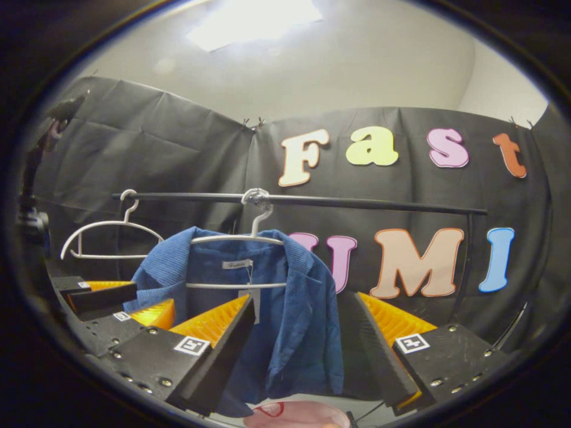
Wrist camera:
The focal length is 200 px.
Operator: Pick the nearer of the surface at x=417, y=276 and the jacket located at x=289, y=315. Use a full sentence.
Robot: For the surface at x=417, y=276 versus the jacket located at x=289, y=315, closer to the camera is the jacket located at x=289, y=315.
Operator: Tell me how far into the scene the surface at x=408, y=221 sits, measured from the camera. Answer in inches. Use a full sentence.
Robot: The range from the camera to the surface at x=408, y=221 is 23.0 inches.
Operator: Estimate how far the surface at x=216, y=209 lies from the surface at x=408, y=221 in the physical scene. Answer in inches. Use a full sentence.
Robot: The surface at x=216, y=209 lies at a distance from the surface at x=408, y=221 of about 32.5 inches.
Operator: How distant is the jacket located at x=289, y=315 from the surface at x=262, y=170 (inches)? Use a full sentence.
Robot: The Euclidean distance from the surface at x=262, y=170 to the jacket located at x=289, y=315 measures 35.2 inches.
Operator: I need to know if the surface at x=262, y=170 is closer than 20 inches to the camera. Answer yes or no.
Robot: no
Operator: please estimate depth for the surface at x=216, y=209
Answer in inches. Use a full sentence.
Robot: Measured from the camera, the surface at x=216, y=209 is 34.1 inches away.
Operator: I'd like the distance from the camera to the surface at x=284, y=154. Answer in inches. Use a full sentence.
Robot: As far as I can tell, the surface at x=284, y=154 is 38.3 inches from the camera.
